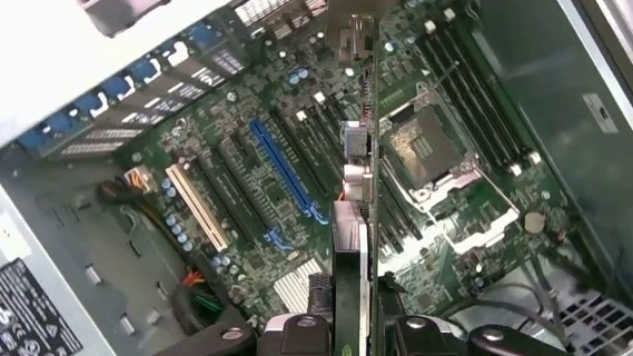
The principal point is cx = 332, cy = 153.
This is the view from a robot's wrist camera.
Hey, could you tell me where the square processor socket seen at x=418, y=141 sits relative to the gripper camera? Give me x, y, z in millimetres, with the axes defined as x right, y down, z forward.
(77, -10, 395)
